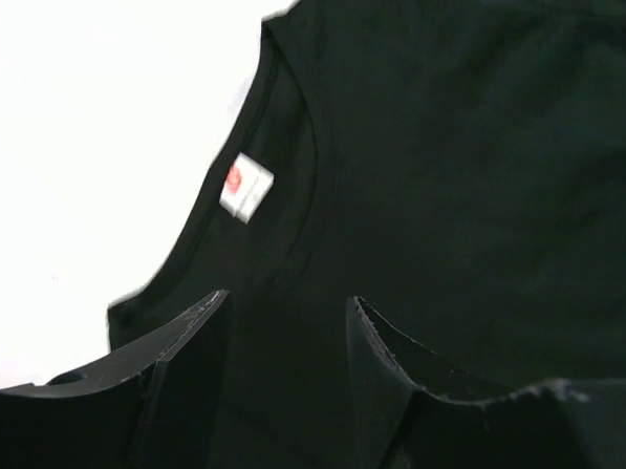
Question: A hand reaching in from which edge of the photo is more likely to knock the black cloth located at (448, 142), left or right?
Answer: right

Question: If only the left half of the picture were kept, would the part of the black cloth located at (448, 142) be cropped out?
Answer: yes

